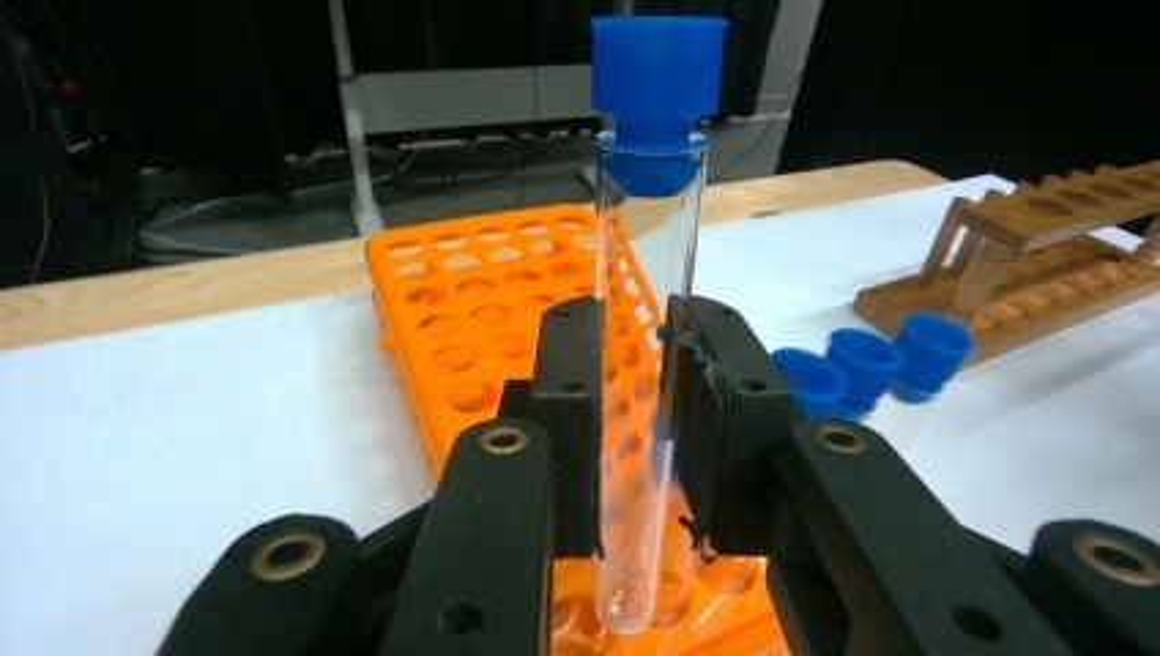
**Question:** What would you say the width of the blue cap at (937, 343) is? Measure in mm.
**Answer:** 15 mm

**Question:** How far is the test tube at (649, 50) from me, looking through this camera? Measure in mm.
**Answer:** 59 mm

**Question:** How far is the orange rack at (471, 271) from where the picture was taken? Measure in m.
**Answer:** 0.279 m

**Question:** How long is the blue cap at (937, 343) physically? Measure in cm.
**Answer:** 2.2 cm

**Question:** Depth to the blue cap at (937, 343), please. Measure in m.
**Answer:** 0.142 m

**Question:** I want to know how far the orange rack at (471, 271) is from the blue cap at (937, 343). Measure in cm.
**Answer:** 19.6 cm

